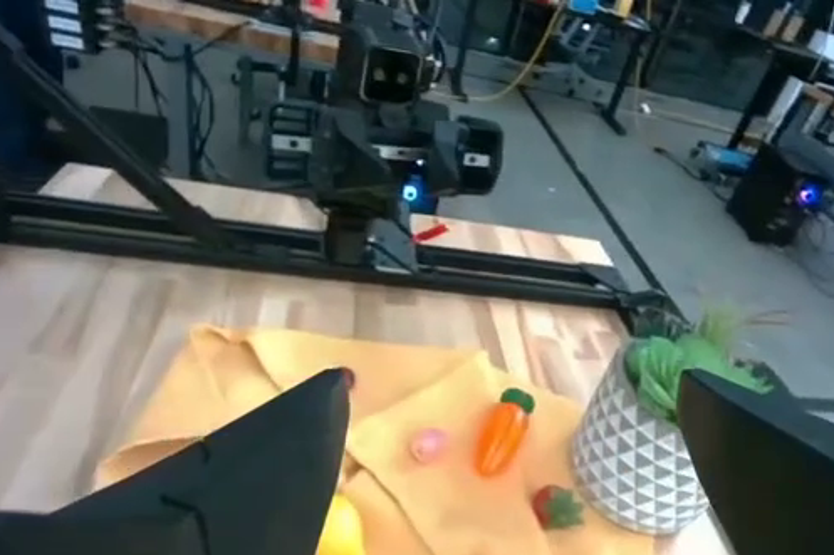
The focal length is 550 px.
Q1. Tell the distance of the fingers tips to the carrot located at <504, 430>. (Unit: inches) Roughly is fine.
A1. 15 in in a straight line.

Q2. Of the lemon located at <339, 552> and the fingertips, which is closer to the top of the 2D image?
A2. The fingertips are closer to the top edge than the lemon located at <339, 552>.

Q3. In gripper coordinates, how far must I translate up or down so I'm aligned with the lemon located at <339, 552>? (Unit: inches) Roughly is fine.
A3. Move 9 in down.

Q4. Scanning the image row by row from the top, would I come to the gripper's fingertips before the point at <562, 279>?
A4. No.

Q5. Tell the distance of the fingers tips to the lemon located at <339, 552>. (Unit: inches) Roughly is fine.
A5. 12 in in a straight line.

